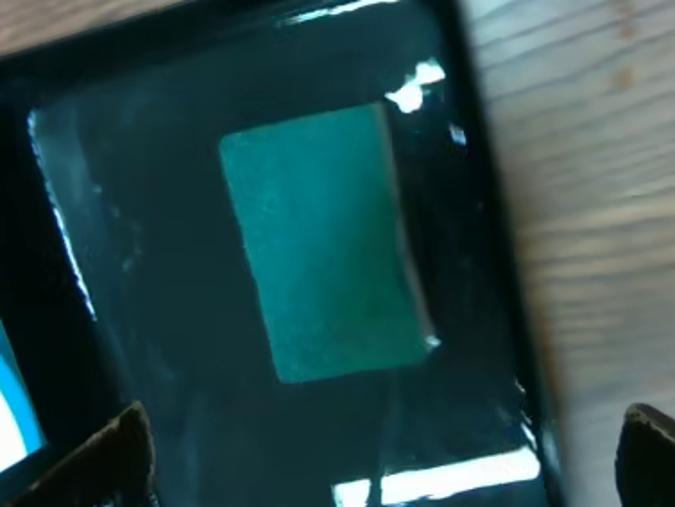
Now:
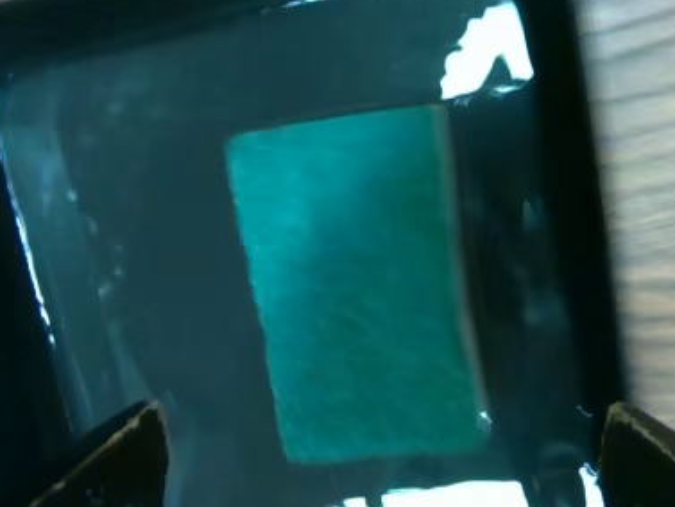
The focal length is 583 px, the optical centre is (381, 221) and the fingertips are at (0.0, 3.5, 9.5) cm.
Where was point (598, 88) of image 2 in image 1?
[502, 85]
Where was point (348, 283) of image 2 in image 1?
[316, 241]
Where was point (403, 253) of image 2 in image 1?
[355, 217]
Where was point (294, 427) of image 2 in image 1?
[283, 355]
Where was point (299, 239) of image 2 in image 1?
[277, 210]
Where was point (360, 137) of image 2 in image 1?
[320, 131]
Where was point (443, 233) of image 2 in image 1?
[388, 202]
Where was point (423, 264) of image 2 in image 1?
[370, 225]
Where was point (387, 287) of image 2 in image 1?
[345, 241]
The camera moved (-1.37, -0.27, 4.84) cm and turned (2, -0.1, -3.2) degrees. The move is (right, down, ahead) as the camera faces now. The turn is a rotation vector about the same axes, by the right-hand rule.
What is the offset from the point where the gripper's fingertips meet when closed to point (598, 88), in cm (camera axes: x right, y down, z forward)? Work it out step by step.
Same point in image 1: (502, 85)
Lens distortion: small
Without the rotation = (502, 85) rotated by (-2, 0.1, 3.2) degrees = (509, 113)
Parallax in x = 509 - 598 = -89 px
Pixels from centre = 509 - 381 = 128 px
Depth = (focal length · move right - pixels from centre · move ahead) / parallax = (583 · (-1.37) - 128 · 4.84) / (-89) = (-798.71 - 619.52) / (-89) = -1418.23 / (-89) = 15.9 cm
Right of the camera = (x - centre x) · depth / focal length = (598 - 381) · 15.9 / 583 = 5.9 cm
Down from the camera = (y - centre y) · depth / focal length = (88 - 221) · 15.9 / 583 = -3.6 cm
From the fingertips = (right, down, depth) - fingertips = (5.9, -3.6, 15.9) - (0.0, 3.5, 9.5) = (5.9, -7.1, 6.4) cm
Is that point where the fingertips would close? no
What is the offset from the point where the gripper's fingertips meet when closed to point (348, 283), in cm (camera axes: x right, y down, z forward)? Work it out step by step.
Same point in image 1: (316, 241)
Lens distortion: small
Without the rotation = (316, 241) rotated by (-2, 0.1, 3.2) degrees = (315, 258)
Parallax in x = 315 - 348 = -33 px
Pixels from centre = 315 - 381 = -66 px
Depth = (focal length · move right - pixels from centre · move ahead) / parallax = (583 · (-1.37) - (-66) · 4.84) / (-33) = (-798.71 - (-319.44)) / (-33) = -479.27 / (-33) = 14.5 cm
Right of the camera = (x - centre x) · depth / focal length = (348 - 381) · 14.5 / 583 = -0.8 cm
Down from the camera = (y - centre y) · depth / focal length = (283 - 221) · 14.5 / 583 = 1.5 cm
From the fingertips = (right, down, depth) - fingertips = (-0.8, 1.5, 14.5) - (0.0, 3.5, 9.5) = (-0.8, -2.0, 5.0) cm
Is that point where the fingertips would close? no
